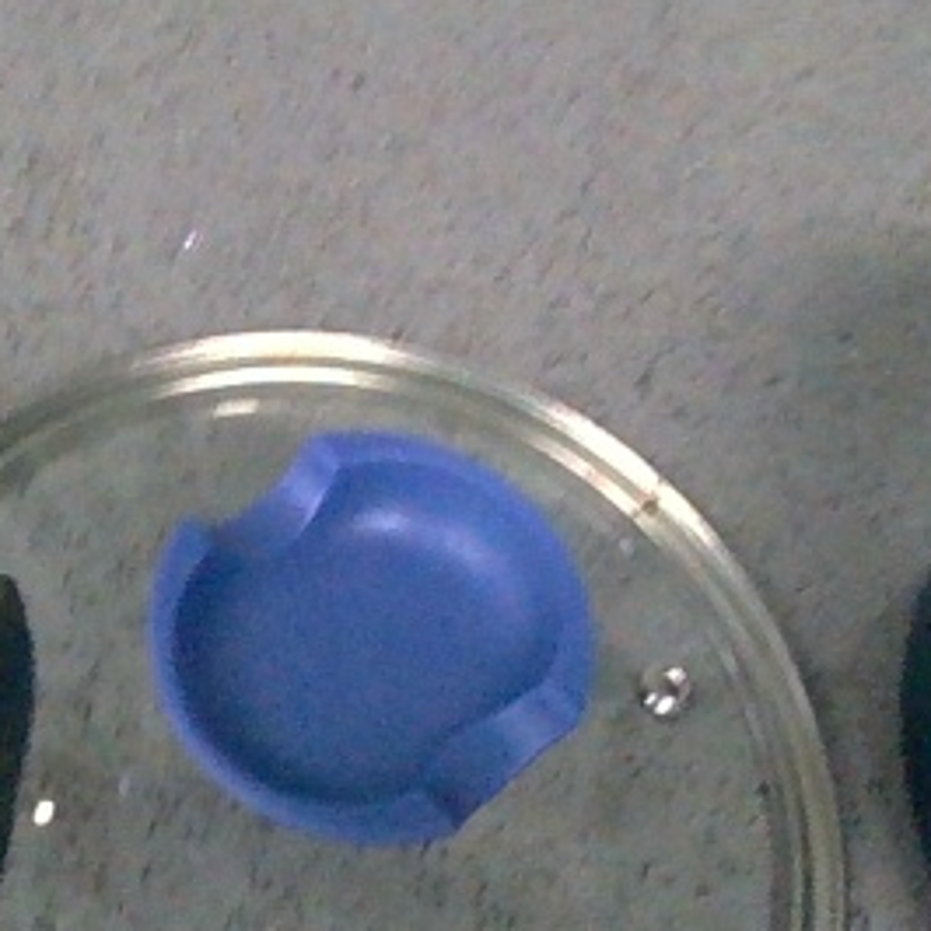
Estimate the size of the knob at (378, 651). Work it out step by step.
True size ≈ 5.1 cm
Edges: (274, 491), (478, 805)
Size in pixels = √((478 - 274)² + (805 - 491)²) = 374 px
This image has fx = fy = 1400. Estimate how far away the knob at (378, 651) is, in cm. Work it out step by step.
Depth = focal length × true size / size in pixels = 1400 × 5.1 / 374 = 19.1 cm
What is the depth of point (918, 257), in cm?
33.9
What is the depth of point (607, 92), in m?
0.359
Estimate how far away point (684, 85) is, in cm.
36.7
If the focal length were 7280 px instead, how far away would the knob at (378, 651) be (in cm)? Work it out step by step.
Depth = focal length × true size / size in pixels = 7280 × 5.1 / 374 = 99.3 cm
